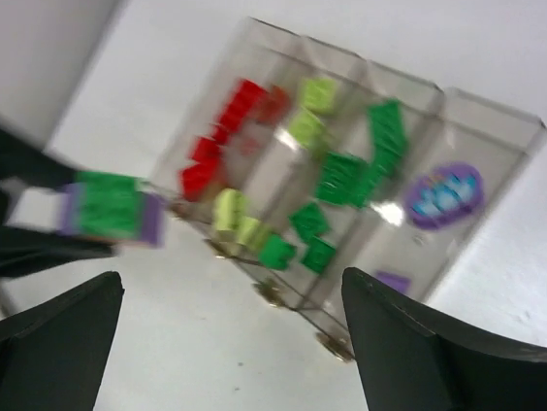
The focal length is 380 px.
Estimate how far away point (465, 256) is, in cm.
33.5
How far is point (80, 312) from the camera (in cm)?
11.4
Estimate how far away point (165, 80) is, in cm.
56.5
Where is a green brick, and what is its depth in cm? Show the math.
Pixel: (310, 223)
Edge pixels: (301, 208), (317, 236)
Size in pixels = √((317 − 301)² + (236 − 208)²) = 32 px
Actual size ≈ 3.4 cm
Distance = focal length × actual size / size in pixels = 380 × 3.4 / 32 = 40.4 cm
